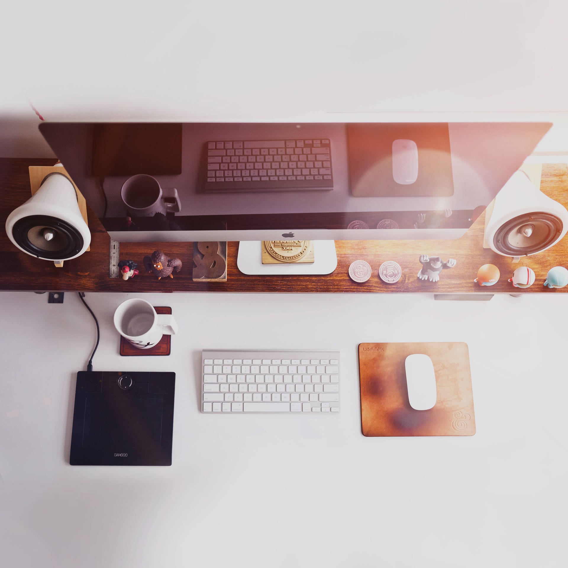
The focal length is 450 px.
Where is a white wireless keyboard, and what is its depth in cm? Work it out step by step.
Position in the image: (270, 382)
Edge pixels: (202, 382), (338, 382)
Apparent span = 338 − 202 = 136 px
True span ≈ 28.0 cm
Distance from the camera = focal length × true span ÷ apparent span = 450 × 28.0 ÷ 136 = 92.6 cm
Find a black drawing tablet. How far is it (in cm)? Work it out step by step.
Position in the image: (122, 419)
Edge pixels: (71, 434), (172, 403)
Apparent span = √((172 − 71)² + (434 − 403)²) = 106 px
True span ≈ 21.2 cm
Distance from the camera = focal length × true span ÷ apparent span = 450 × 21.2 ÷ 106 = 90.0 cm
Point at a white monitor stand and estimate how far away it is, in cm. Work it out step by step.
Position in the image: (257, 267)
Edge pixels: (237, 260), (337, 260)
Apparent span = 337 − 237 = 100 px
True span ≈ 19.4 cm
Distance from the camera = focal length × true span ÷ apparent span = 450 × 19.4 ÷ 100 = 87.3 cm
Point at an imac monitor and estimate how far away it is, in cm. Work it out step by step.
Position in the image: (290, 177)
Edge pixels: (75, 177), (509, 177)
Apparent span = 509 − 75 = 434 px
True span ≈ 64.6 cm
Distance from the camera = focal length × true span ÷ apparent span = 450 × 64.6 ÷ 434 = 67.0 cm
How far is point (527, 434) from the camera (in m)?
0.910
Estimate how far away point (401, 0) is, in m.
0.545
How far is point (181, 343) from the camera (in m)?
0.941
